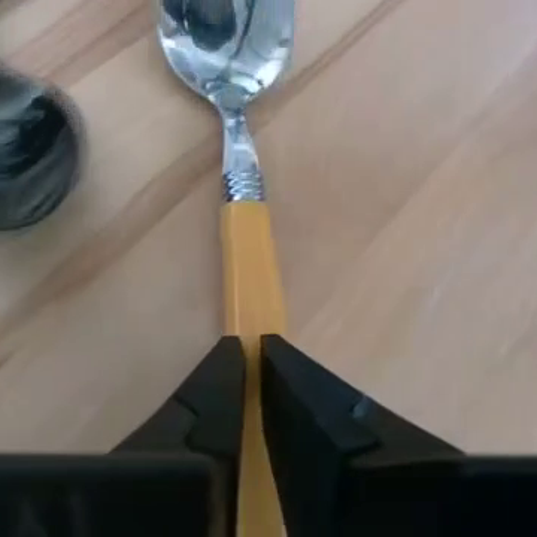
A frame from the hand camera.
* **fingertips → the orange-handled spoon at [242, 224]:** 2.9 centimetres
